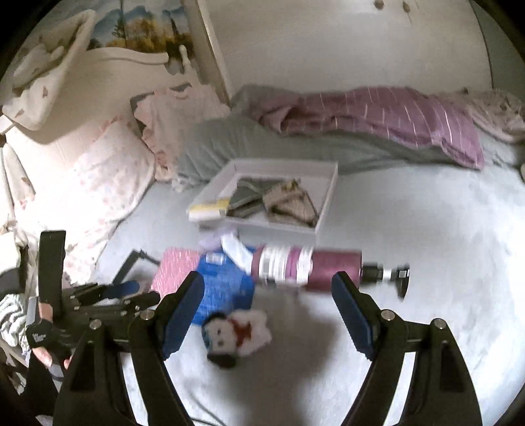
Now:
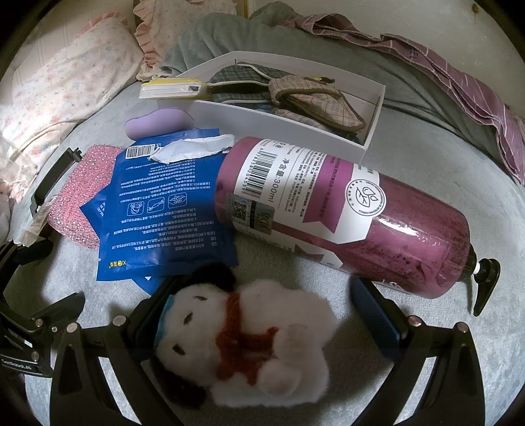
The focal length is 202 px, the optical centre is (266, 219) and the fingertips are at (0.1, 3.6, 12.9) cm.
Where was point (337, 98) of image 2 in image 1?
[302, 198]
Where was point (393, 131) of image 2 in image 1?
[349, 194]
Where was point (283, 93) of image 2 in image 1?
[271, 206]
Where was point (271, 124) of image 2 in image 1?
[268, 229]
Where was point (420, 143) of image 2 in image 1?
[369, 195]
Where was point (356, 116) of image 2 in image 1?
[313, 208]
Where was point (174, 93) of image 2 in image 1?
[213, 217]
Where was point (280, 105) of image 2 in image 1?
[271, 211]
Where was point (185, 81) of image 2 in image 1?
[216, 207]
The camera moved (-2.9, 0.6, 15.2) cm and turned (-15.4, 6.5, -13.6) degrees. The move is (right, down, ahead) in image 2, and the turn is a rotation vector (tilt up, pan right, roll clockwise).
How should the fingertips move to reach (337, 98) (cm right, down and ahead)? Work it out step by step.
In image 1: (302, 198)
Lens distortion: too large to triangulate
Depth ≈ 15.1 cm
Right of the camera ≈ 6.4 cm
Down from the camera ≈ -11.1 cm
From the fingertips = (right, down, depth) - fingertips = (6.4, -11.1, 15.1) - (0.1, 3.6, 12.9) = (6.3, -14.7, 2.2) cm
Would the fingertips close on that exact spot? no
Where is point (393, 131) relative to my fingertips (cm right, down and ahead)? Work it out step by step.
In image 1: (349, 194)
Lens distortion: too large to triangulate
Depth ≈ 19.9 cm
Right of the camera ≈ 16.0 cm
Down from the camera ≈ -11.1 cm
From the fingertips = (right, down, depth) - fingertips = (16.0, -11.1, 19.9) - (0.1, 3.6, 12.9) = (15.9, -14.7, 7.0) cm
Would the fingertips close on that exact spot? no
